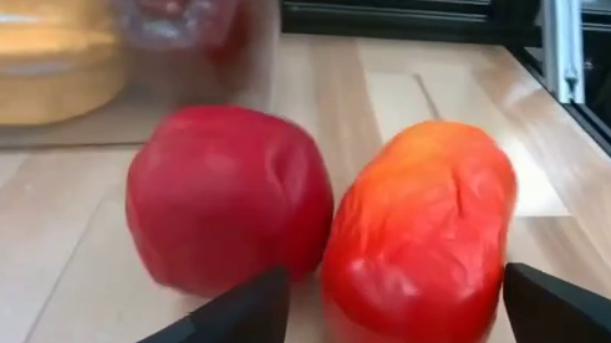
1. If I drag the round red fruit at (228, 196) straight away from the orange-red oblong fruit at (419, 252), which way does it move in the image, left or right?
Left
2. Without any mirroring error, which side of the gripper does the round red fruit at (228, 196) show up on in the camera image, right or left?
Left
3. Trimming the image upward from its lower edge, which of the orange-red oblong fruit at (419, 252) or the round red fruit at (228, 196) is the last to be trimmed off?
The round red fruit
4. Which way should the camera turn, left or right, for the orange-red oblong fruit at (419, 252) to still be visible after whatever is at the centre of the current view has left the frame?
Right
